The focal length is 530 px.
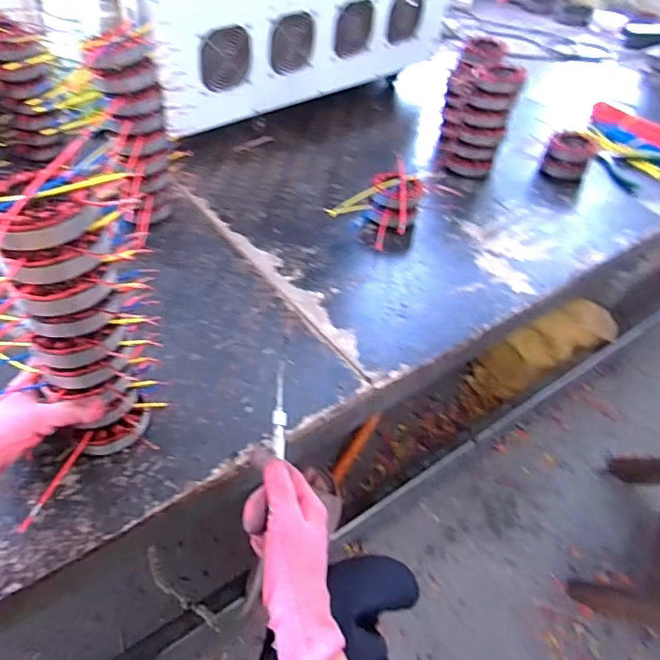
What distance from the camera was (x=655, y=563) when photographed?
42.25 inches

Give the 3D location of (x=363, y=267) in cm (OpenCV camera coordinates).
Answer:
(4.2, -10.2, 80.5)

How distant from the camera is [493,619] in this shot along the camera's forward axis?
3.341ft

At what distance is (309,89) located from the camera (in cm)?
107.6

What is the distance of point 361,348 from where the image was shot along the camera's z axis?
67.6 cm

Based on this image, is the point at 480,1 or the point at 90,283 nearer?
the point at 90,283

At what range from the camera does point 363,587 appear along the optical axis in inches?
20.50

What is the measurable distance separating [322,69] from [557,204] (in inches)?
20.92

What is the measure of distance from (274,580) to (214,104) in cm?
82.6

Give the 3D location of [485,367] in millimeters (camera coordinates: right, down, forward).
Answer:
(342, 72, 1303)

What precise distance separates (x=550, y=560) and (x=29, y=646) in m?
0.922

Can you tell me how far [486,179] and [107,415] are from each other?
80.4 cm

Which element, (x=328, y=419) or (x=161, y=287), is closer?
(x=328, y=419)

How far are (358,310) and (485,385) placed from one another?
2.263 feet

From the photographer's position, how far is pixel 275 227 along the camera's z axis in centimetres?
84.1

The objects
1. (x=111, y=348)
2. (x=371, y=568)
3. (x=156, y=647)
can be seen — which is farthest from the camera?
(x=156, y=647)

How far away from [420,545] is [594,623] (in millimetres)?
291

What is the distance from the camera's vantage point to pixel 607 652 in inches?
39.64

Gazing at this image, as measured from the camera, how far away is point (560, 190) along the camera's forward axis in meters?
1.022

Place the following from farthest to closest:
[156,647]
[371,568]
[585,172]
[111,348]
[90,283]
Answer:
[585,172] → [156,647] → [371,568] → [111,348] → [90,283]

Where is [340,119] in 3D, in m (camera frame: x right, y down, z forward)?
(0.016, -0.482, 1.157)

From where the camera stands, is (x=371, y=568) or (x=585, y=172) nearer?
(x=371, y=568)

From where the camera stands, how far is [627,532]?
113.6cm
